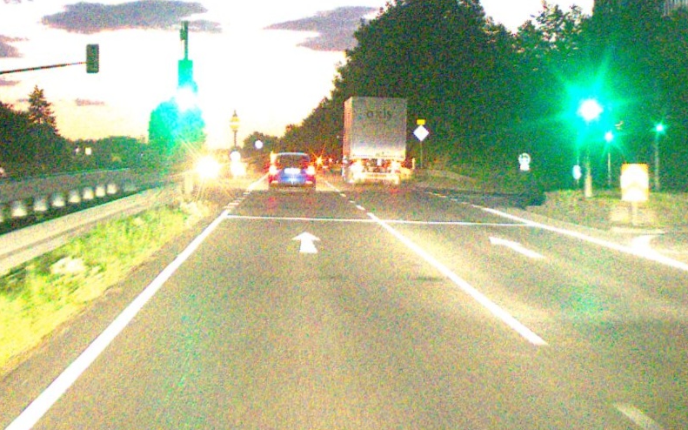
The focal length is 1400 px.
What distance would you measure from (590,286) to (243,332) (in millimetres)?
5999

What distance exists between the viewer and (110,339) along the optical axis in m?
11.3

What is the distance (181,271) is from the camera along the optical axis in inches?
681

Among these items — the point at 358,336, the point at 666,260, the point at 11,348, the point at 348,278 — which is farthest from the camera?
the point at 666,260

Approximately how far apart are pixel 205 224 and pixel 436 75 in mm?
48316

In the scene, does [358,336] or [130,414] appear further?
[358,336]

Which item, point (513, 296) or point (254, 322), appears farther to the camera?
point (513, 296)

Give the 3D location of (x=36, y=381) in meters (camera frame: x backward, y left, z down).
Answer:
(-9.12, 1.99, 1.03)

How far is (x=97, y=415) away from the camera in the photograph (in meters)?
8.04

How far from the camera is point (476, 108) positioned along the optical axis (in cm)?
7242

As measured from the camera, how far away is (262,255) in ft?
65.8

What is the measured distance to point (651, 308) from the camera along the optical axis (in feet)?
47.4

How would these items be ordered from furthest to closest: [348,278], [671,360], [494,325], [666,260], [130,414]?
[666,260] → [348,278] → [494,325] → [671,360] → [130,414]

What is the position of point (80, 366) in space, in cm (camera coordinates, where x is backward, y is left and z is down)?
(-990, 186, 101)

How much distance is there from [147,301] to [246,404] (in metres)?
5.54

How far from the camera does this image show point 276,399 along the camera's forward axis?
28.6 ft

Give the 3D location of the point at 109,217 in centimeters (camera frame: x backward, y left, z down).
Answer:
(-1948, 327, 3)

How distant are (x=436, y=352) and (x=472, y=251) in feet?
36.6

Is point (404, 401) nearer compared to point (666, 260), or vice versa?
point (404, 401)

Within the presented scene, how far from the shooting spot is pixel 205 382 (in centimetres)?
936

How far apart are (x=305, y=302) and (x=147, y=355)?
13.1 ft

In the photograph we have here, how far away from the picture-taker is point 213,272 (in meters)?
17.4

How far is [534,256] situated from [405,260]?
231 cm
